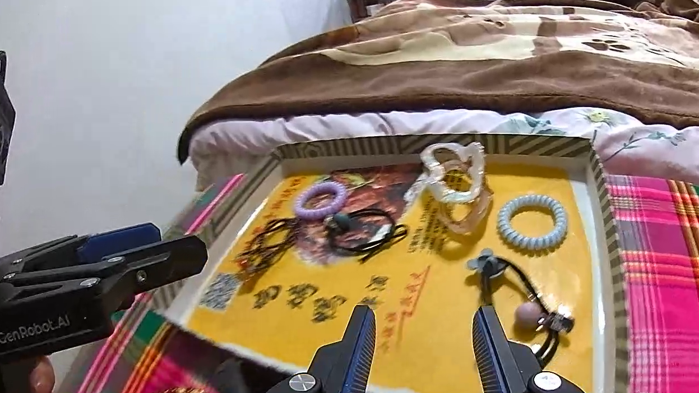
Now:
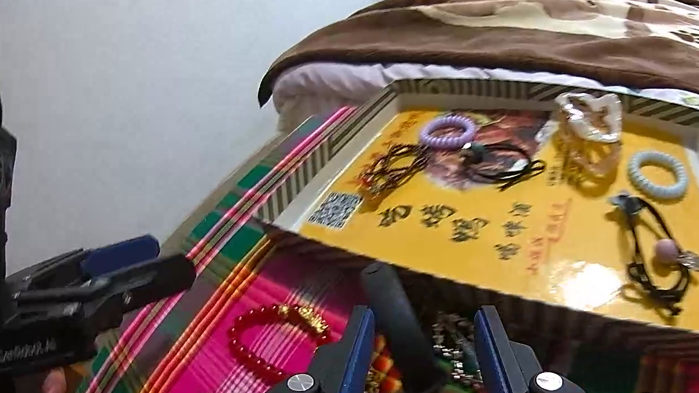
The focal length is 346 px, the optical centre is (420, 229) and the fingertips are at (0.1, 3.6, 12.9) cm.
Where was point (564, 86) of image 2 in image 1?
[434, 136]
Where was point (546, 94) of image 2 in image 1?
[417, 146]
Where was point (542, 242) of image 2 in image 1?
[396, 317]
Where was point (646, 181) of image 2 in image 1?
[515, 234]
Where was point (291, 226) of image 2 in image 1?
[184, 310]
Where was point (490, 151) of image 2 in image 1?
[357, 218]
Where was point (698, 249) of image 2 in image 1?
[570, 305]
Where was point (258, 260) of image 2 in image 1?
[163, 342]
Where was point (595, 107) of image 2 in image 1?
[462, 157]
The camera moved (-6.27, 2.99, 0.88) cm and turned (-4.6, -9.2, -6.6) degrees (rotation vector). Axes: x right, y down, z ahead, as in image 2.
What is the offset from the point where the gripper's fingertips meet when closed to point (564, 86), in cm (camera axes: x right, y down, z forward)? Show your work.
Match in image 1: (434, 136)
Lens distortion: too large to triangulate
Depth by eye ≈ 28.5 cm
Right of the camera ≈ 13.5 cm
Down from the camera ≈ -13.5 cm
Offset = (right, down, depth) - fingertips = (13.5, -13.5, 28.5) - (0.1, 3.6, 12.9) = (13.4, -17.1, 15.6) cm
Would closing now pinch that exact spot? no
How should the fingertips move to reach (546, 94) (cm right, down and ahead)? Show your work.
Match in image 1: (417, 146)
Lens distortion: too large to triangulate
Depth by eye ≈ 30.0 cm
Right of the camera ≈ 12.1 cm
Down from the camera ≈ -13.1 cm
Offset = (right, down, depth) - fingertips = (12.1, -13.1, 30.0) - (0.1, 3.6, 12.9) = (12.0, -16.7, 17.1) cm
Would closing now pinch that exact spot? no
